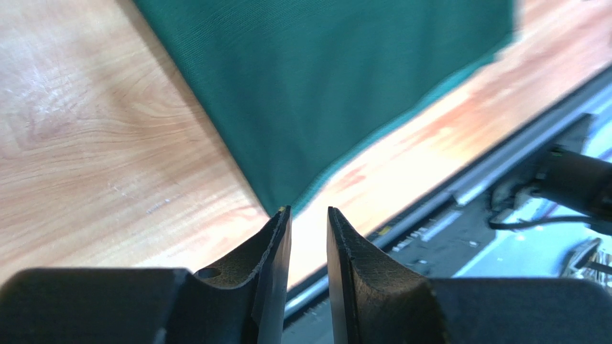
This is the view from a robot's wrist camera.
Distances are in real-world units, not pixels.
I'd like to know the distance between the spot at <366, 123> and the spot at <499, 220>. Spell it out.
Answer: Ten inches.
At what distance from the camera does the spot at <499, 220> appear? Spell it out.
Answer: Fifteen inches.
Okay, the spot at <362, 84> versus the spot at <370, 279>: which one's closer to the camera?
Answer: The spot at <370, 279>.
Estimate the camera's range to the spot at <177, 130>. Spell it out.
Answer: Six inches.
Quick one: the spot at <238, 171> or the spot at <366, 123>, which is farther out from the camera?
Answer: The spot at <366, 123>.
